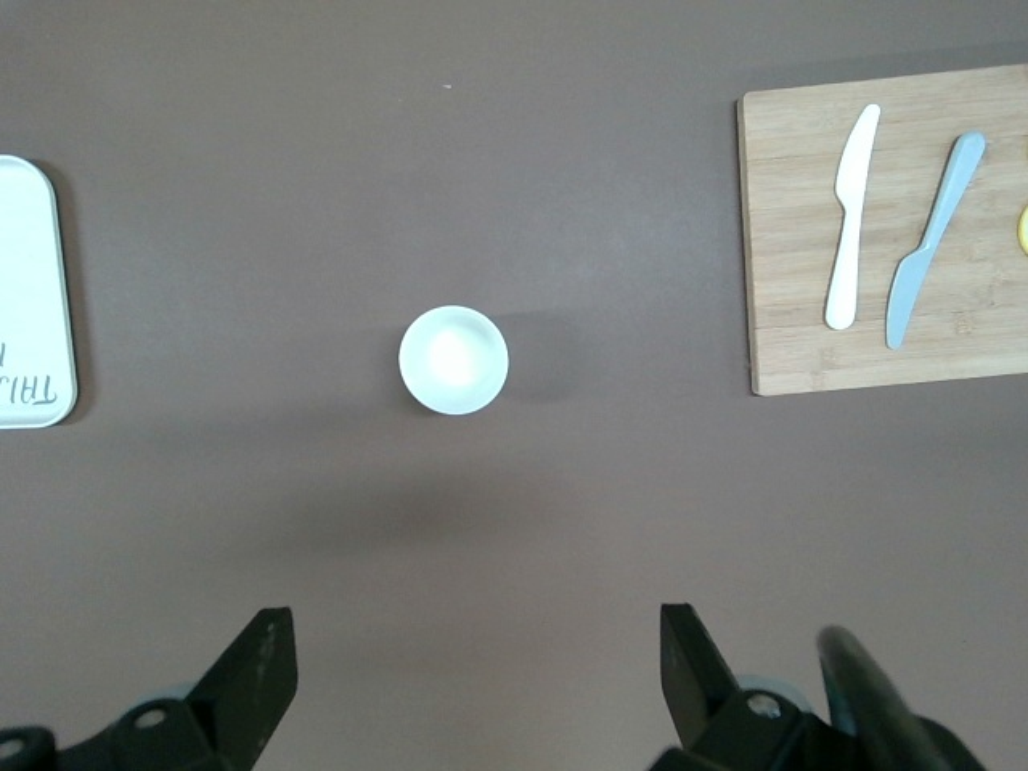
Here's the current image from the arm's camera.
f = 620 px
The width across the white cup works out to eight centimetres.
